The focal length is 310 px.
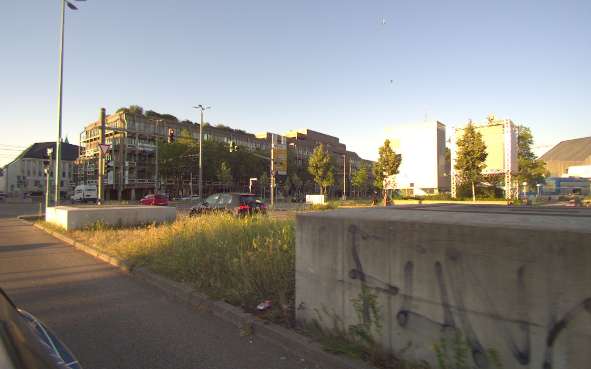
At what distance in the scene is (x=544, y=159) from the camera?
78.1 meters

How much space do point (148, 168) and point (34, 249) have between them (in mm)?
69185

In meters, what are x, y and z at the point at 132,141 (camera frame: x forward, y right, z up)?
(75.41, -38.98, 10.01)

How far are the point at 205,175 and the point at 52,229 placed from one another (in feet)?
230

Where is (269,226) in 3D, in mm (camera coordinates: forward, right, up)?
(7206, -493, -981)

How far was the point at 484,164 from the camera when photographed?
2161cm

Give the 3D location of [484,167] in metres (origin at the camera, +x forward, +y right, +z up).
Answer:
(21.60, 13.64, 1.10)

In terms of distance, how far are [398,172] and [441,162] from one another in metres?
30.0

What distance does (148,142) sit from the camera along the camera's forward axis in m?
78.1

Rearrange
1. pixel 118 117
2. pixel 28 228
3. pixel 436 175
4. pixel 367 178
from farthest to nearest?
1. pixel 118 117
2. pixel 367 178
3. pixel 436 175
4. pixel 28 228

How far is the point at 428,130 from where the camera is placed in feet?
169

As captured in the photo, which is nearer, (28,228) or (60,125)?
(28,228)

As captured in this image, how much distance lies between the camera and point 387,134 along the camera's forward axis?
5642 centimetres

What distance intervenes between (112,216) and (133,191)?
235 feet

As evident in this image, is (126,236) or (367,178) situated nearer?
(126,236)

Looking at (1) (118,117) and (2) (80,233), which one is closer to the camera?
(2) (80,233)

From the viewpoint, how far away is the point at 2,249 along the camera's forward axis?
784 centimetres

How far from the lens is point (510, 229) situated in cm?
194

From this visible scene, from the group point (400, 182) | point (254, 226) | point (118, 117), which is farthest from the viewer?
point (118, 117)

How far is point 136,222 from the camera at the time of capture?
11.6m

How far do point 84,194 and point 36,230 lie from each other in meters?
40.1

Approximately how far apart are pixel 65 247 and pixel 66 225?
8.53 feet

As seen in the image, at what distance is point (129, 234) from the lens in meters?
9.76
